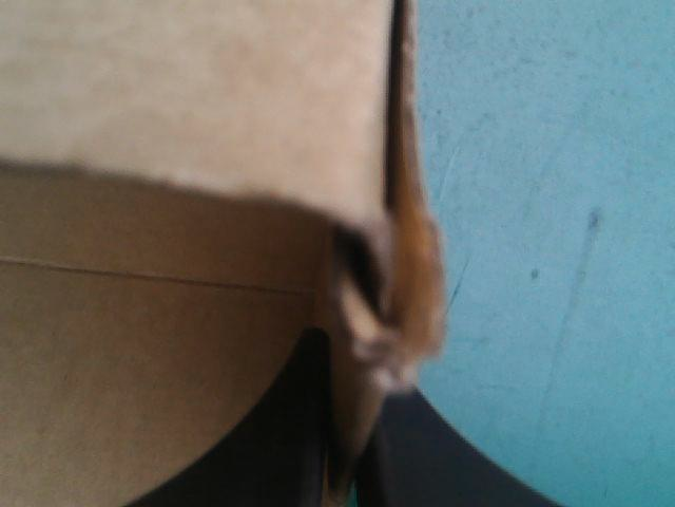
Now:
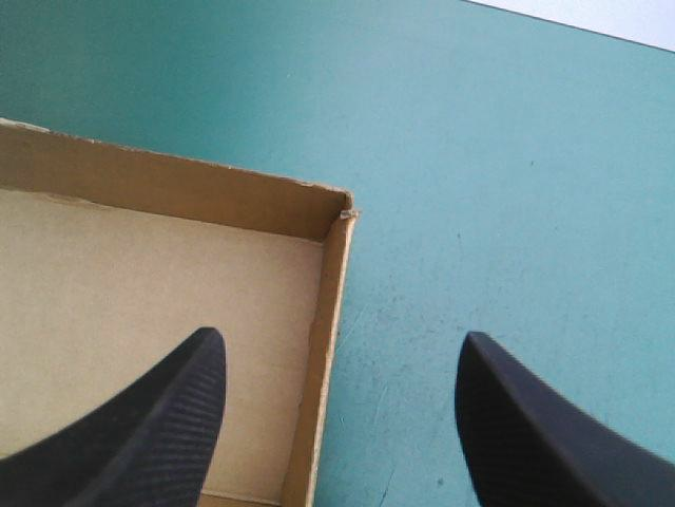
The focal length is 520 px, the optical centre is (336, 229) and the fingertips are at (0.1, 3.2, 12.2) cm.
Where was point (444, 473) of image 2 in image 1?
[542, 264]
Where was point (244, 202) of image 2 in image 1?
out of view
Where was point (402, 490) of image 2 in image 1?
[481, 284]
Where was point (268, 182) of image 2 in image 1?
out of view
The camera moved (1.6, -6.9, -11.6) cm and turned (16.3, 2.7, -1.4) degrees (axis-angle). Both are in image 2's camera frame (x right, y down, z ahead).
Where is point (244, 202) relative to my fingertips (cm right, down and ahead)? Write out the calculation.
Match in image 1: out of view, so can't triangulate
Depth ~ 33.5 cm
Right of the camera = (x - centre x) * depth / focal length = (244 - 336) * 33.5 / 520 = -5.9 cm
Down from the camera = (y - centre y) * depth / focal length = (202 - 229) * 33.5 / 520 = -1.7 cm
From the fingertips = (right, down, depth) - fingertips = (-5.9, -1.7, 33.5) - (0.1, 3.2, 12.2) = (-6.0, -4.9, 21.3) cm
Between the fingers? no
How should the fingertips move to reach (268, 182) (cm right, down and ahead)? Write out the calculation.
Match in image 1: out of view, so can't triangulate
Depth ~ 30.1 cm
Right of the camera = (x - centre x) * depth / focal length = (268 - 336) * 30.1 / 520 = -3.9 cm
Down from the camera = (y - centre y) * depth / focal length = (182 - 229) * 30.1 / 520 = -2.7 cm
From the fingertips = (right, down, depth) - fingertips = (-3.9, -2.7, 30.1) - (0.1, 3.2, 12.2) = (-4.0, -5.9, 17.9) cm
Between the fingers? no
